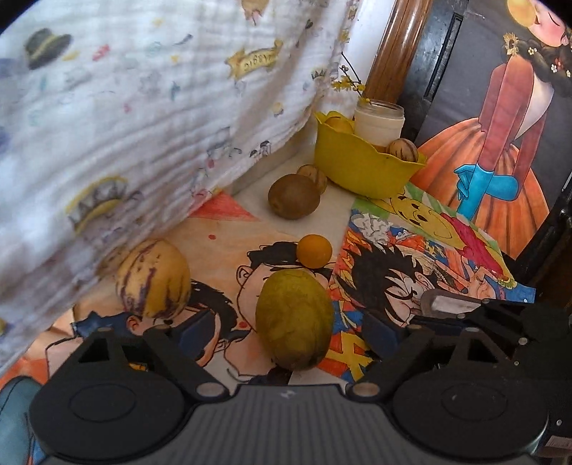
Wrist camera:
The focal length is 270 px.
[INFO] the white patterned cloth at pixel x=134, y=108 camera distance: 9.0 centimetres.
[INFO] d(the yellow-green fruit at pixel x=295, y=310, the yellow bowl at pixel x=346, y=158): 29.0 centimetres.
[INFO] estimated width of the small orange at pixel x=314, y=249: 3.5 centimetres.
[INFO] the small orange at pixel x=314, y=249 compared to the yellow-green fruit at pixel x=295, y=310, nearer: The yellow-green fruit.
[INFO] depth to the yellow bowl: 37.2 centimetres.
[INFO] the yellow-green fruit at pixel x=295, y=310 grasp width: 4.8 centimetres.
